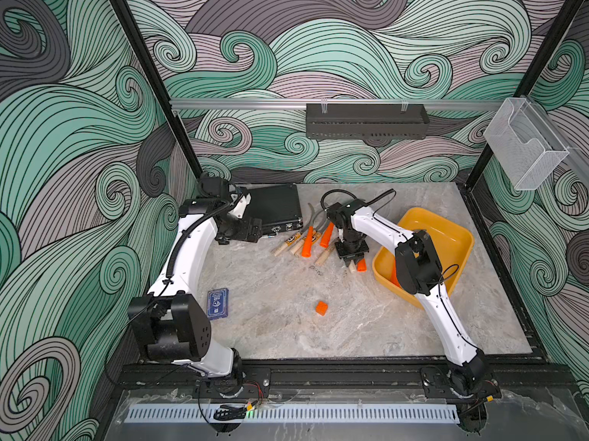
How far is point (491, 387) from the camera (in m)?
0.734
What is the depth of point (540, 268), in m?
0.884
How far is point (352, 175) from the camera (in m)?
1.243
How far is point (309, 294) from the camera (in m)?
0.917
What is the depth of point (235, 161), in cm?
118.3
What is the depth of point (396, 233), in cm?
66.6
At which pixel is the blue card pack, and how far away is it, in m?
(217, 299), 0.882 m
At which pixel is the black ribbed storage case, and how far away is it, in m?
(270, 205), 1.232 m
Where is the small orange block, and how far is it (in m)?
(321, 307), 0.859 m
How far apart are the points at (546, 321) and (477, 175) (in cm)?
60.2
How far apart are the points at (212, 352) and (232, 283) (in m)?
0.398
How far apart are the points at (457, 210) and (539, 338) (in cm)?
50.4
